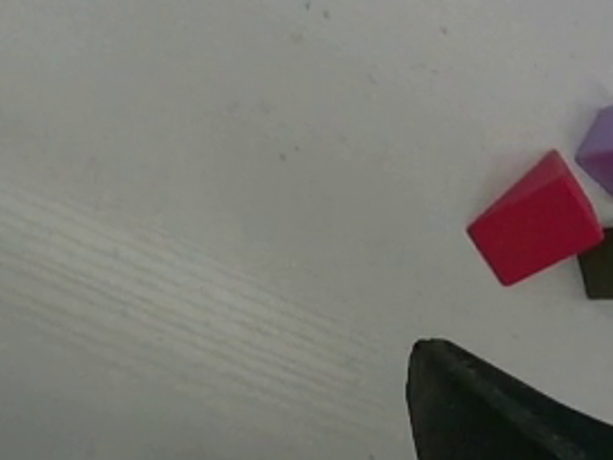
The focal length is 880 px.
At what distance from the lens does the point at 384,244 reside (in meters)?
0.333

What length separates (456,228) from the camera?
1.145ft

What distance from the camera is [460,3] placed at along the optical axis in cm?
36.3

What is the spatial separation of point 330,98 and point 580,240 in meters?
0.108

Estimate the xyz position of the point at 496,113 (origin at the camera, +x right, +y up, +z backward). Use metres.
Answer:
(0.075, 0.046, -0.365)

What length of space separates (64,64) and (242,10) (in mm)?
70

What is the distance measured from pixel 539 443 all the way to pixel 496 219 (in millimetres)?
254

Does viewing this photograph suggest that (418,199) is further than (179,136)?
Yes

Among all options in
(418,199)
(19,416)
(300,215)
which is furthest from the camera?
(418,199)

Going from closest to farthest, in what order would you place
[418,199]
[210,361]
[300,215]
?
[210,361] < [300,215] < [418,199]

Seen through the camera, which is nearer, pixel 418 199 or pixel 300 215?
pixel 300 215

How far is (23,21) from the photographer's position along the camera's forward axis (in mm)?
278

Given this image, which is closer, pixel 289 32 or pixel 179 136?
pixel 179 136

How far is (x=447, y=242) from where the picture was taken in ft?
1.137

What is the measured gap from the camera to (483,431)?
0.117m

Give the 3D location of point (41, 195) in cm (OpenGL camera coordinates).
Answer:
(-8.5, 1.1, -27.4)

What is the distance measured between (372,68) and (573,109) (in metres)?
0.097

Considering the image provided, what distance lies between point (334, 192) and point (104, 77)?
0.093 meters

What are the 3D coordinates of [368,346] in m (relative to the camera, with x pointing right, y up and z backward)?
(0.022, -0.042, -0.325)

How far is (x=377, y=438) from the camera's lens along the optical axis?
323 millimetres

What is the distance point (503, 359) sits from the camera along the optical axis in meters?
0.353

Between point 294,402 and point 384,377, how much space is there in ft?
0.124

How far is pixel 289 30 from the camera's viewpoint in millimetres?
325
